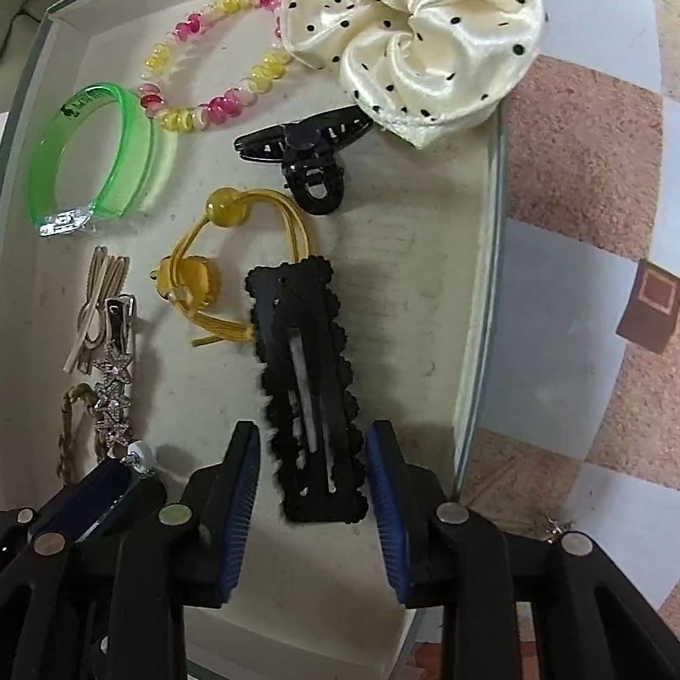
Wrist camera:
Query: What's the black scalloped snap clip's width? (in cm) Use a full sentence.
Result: The true width of the black scalloped snap clip is 2.5 centimeters.
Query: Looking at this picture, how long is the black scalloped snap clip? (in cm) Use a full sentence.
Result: Based on the photo, the length of the black scalloped snap clip is estimated at 8.1 centimeters.
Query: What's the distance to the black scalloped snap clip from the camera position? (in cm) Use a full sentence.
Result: The estimated depth of the black scalloped snap clip from the camera is 12.4 centimeters.
